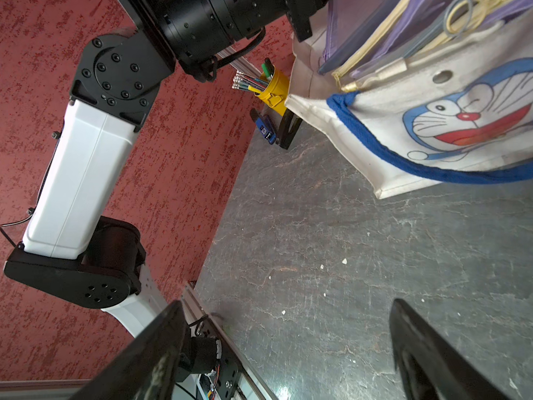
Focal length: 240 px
**Question:** My fingers need to get to the bag @ x=524, y=89. Left or right, up or down, forward or back, by how much each?
**Answer:** right by 19.2 cm / up by 6.0 cm / forward by 14.2 cm

